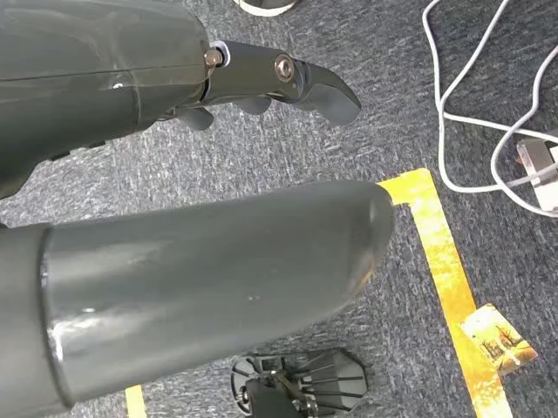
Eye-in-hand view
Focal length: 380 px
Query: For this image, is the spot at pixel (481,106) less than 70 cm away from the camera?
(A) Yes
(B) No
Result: (A)
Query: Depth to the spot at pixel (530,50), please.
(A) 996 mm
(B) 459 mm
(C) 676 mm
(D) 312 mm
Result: (B)
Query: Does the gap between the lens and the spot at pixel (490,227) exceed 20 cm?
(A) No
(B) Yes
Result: (B)
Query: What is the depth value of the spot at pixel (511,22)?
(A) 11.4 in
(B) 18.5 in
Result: (B)
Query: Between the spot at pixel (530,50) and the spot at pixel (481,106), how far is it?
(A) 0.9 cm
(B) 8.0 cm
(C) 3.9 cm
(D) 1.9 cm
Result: (B)
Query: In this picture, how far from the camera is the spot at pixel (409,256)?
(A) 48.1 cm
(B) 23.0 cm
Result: (A)
